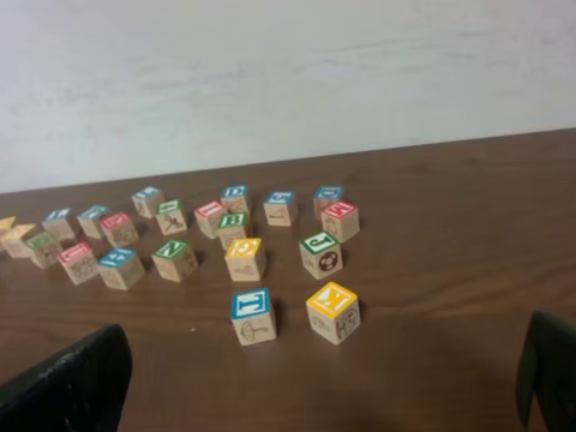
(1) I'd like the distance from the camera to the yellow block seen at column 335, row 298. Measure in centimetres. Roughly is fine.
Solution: Around 30 centimetres.
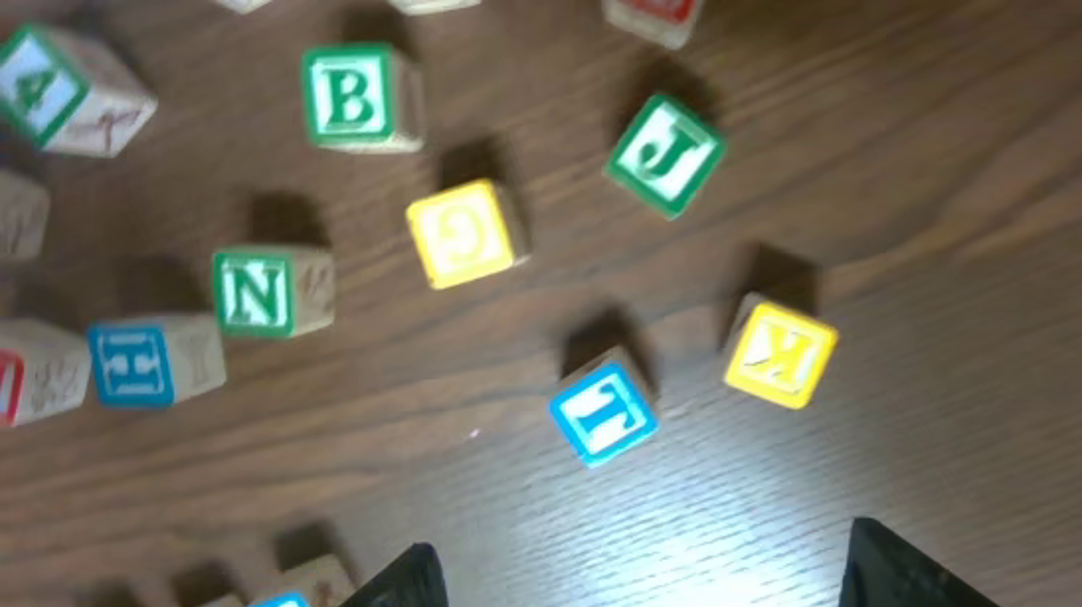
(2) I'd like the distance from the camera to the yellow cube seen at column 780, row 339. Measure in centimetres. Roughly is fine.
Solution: Around 22 centimetres.
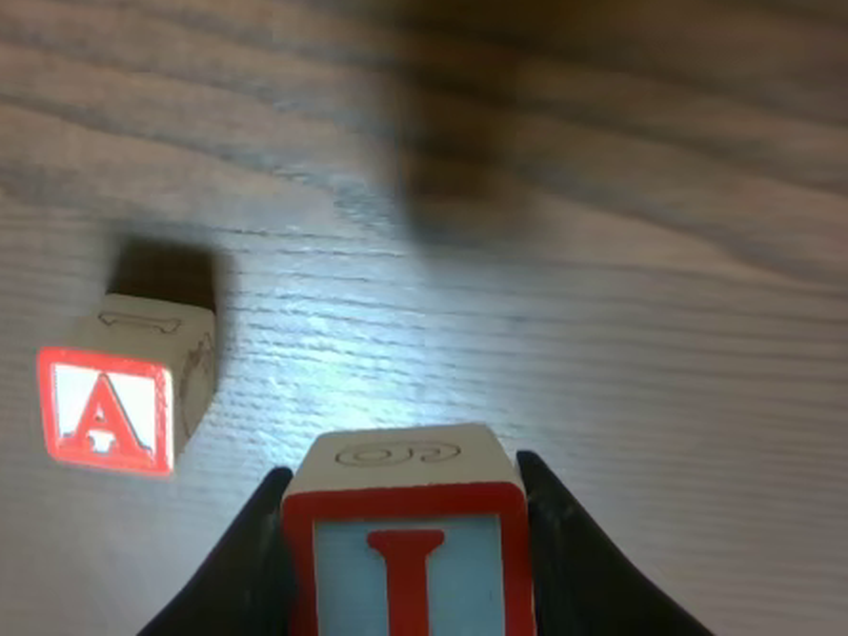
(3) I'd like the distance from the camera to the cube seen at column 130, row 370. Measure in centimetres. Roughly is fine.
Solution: Around 13 centimetres.
